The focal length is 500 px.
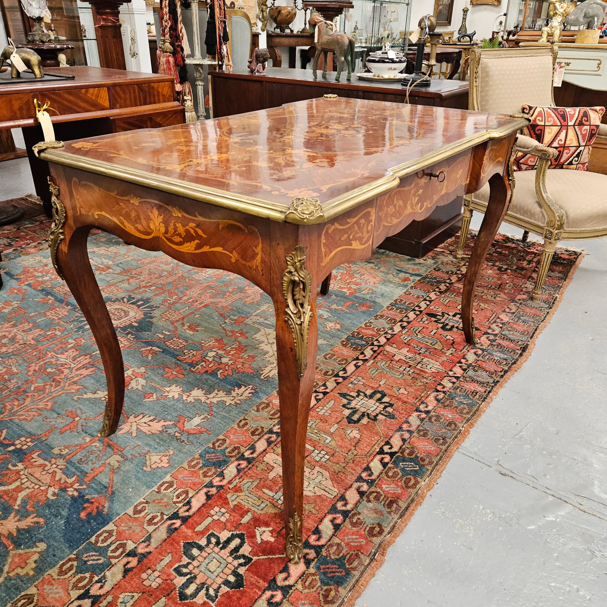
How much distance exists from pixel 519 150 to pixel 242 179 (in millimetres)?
1890

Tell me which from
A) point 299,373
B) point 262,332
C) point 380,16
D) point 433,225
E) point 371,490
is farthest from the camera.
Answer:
point 380,16

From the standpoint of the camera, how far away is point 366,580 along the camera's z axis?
4.13 ft

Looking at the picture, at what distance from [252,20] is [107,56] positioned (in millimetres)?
3129

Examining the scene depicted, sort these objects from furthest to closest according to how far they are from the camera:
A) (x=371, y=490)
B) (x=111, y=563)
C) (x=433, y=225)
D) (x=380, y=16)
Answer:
(x=380, y=16) > (x=433, y=225) > (x=371, y=490) > (x=111, y=563)

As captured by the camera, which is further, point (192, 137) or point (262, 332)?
point (262, 332)

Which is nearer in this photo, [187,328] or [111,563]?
[111,563]

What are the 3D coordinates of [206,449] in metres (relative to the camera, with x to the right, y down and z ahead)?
(-0.32, 0.48, 1.65)

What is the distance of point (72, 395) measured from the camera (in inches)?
73.9

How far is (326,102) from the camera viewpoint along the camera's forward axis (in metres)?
2.26

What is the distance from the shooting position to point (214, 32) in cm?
385

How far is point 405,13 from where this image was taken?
721 cm

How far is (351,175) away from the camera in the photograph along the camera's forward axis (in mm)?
1151

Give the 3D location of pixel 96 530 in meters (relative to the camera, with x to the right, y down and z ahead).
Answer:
(-0.57, 0.62, 1.36)

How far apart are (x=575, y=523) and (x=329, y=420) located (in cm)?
81

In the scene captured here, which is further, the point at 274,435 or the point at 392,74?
the point at 392,74

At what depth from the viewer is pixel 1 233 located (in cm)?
330

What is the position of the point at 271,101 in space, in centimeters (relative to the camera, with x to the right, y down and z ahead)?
(-25, -154, 377)

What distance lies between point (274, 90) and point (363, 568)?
3.33 m

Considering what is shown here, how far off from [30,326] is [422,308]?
74.9 inches

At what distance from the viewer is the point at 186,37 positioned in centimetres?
429

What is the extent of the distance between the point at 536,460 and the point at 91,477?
144cm

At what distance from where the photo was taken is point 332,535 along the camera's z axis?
1370 millimetres
